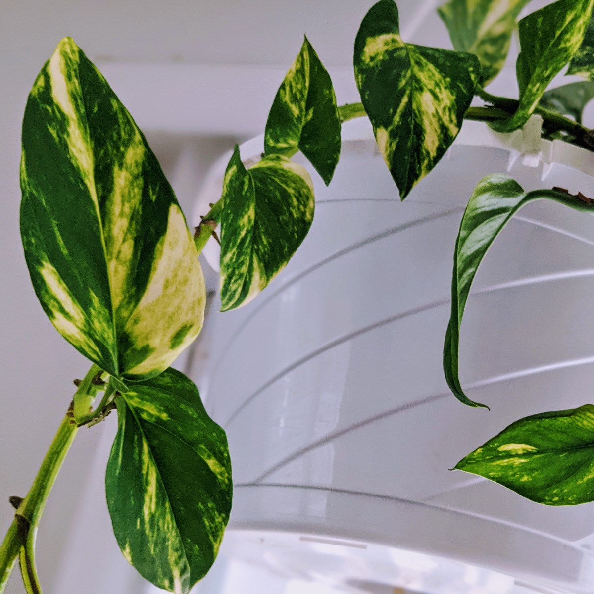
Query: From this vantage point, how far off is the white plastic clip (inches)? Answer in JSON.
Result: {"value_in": 12.6}
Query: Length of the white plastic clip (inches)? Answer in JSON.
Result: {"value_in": 0.7}
